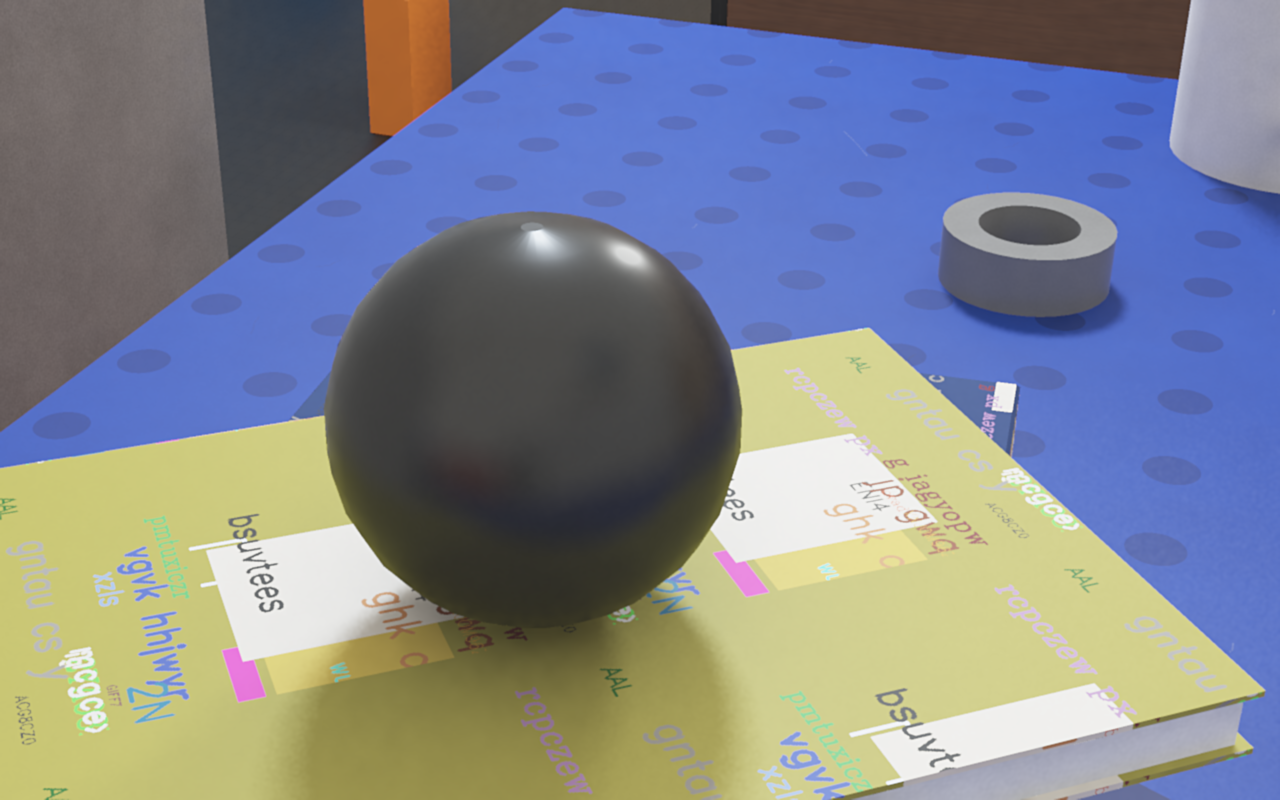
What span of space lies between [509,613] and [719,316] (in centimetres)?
34.1

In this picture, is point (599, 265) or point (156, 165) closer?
point (599, 265)

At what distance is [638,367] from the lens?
0.237m

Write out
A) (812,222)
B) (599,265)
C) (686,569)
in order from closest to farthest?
(599,265) → (686,569) → (812,222)

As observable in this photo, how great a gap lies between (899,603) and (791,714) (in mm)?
31

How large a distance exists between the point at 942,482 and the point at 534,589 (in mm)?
87

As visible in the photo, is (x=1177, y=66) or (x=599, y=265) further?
(x=1177, y=66)

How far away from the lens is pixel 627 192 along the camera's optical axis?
0.668 metres

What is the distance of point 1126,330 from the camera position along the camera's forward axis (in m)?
0.577

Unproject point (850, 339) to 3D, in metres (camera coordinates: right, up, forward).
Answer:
(0.038, 0.011, 0.348)

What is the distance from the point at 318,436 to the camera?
0.313m

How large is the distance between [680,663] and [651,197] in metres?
0.419

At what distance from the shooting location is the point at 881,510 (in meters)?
0.295

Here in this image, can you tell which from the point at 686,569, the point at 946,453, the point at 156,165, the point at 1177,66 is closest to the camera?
the point at 686,569

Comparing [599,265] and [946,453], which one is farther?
[946,453]

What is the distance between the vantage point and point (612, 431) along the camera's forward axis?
0.235 metres

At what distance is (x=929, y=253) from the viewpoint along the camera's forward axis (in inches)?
24.63

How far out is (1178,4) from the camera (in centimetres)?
107.3

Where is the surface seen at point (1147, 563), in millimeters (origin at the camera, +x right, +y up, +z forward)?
(123, -40, 463)

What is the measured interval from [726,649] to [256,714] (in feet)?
0.209

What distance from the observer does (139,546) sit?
0.929 feet

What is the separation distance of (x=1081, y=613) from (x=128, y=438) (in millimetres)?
312

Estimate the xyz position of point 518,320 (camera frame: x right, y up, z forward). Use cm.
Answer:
(-1.5, 1.0, 23.5)
